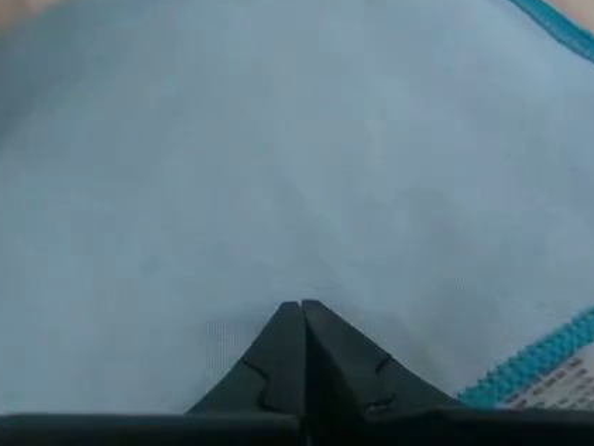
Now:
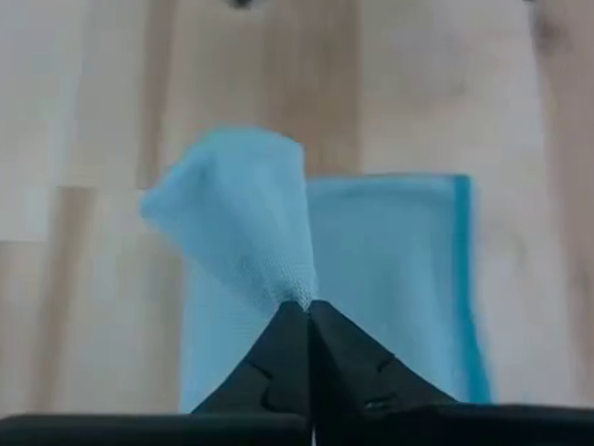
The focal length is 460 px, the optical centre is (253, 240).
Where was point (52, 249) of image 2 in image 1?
out of view
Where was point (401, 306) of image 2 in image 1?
[89, 163]
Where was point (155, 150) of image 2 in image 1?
out of view
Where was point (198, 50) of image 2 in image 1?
out of view
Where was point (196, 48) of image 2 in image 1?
out of view
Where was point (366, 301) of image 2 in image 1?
[37, 176]
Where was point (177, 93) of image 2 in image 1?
out of view
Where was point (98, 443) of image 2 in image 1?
on the gripper
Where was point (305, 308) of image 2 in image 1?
on the gripper
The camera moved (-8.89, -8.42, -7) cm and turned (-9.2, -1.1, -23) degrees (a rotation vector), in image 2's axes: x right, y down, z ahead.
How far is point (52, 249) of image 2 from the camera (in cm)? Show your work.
In image 1: out of view, so can't triangulate
Depth ≈ 19.4 cm
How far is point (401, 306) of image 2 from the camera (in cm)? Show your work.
In image 1: (89, 163)
Lens distortion: small
Without the rotation = (89, 163) rotated by (9.2, 1.1, 23) degrees = (150, 27)
Shift in y = 27 − 306 = -279 px
Pixels from centre = 27 − 240 = -213 px
Depth = (focal length × move down − pixels from centre × move ahead) ÷ shift = (460 × (-8.42) − (-213) × (-7)) ÷ (-279) = (-3873.2 − 1491) ÷ (-279) = -5364.2 ÷ (-279) = 19.2 cm
